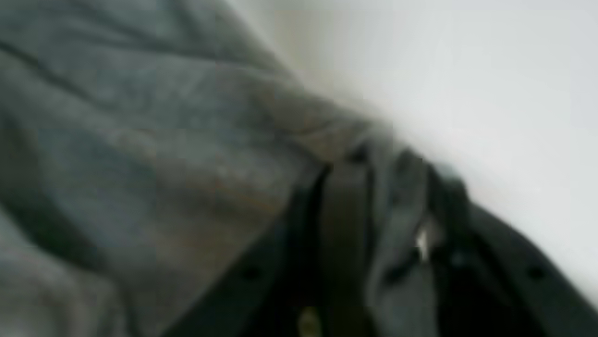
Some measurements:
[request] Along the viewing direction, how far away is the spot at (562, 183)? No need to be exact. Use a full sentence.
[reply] The distance between the lens and the spot at (562, 183) is 15 cm.
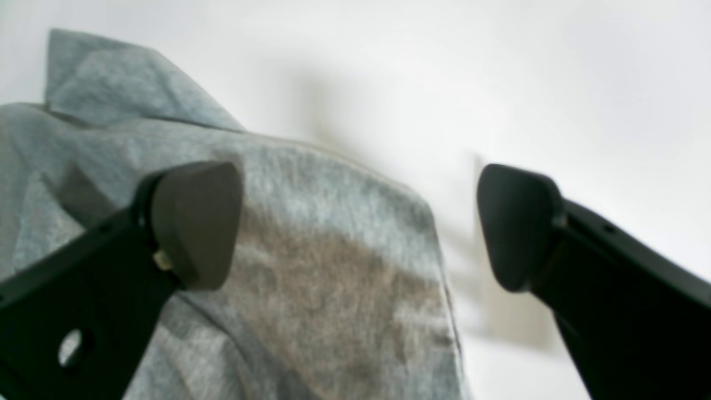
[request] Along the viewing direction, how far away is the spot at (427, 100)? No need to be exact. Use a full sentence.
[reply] The distance between the lens and the spot at (427, 100) is 14 cm.
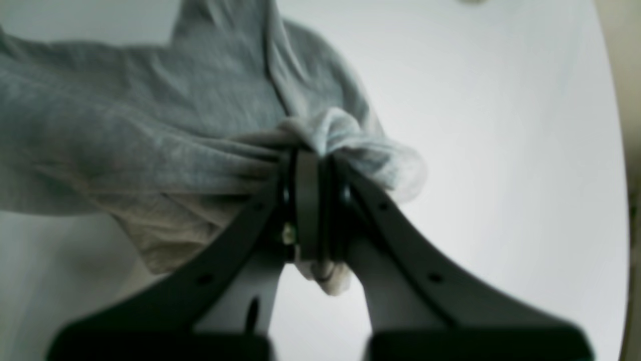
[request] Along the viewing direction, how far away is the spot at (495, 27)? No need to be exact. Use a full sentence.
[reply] The distance between the lens and the spot at (495, 27) is 39 cm.
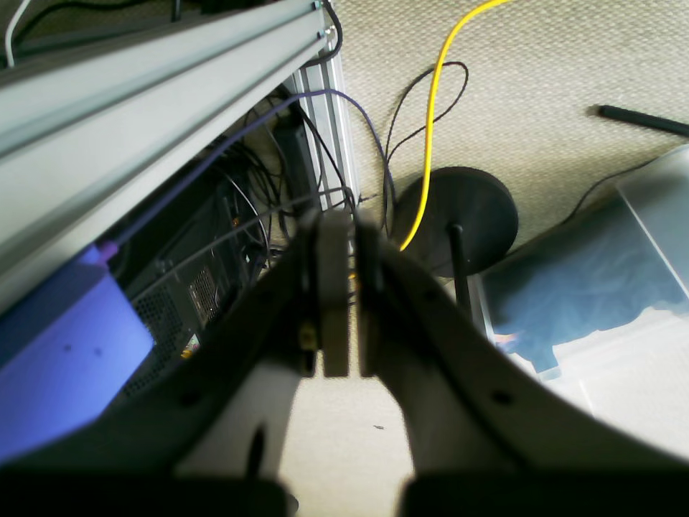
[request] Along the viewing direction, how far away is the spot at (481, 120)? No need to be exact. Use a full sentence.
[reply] The distance between the lens and the spot at (481, 120) is 60 cm.
